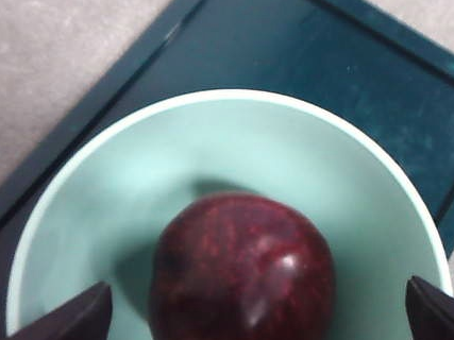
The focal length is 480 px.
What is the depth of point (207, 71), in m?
0.222
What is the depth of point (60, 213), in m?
0.149
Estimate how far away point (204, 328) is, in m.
0.138
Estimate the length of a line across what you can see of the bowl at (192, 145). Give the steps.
True span ≈ 12.3 cm
Opposite edges: (14, 260), (444, 260)
Span in pixels = 444 - 14 = 430 px
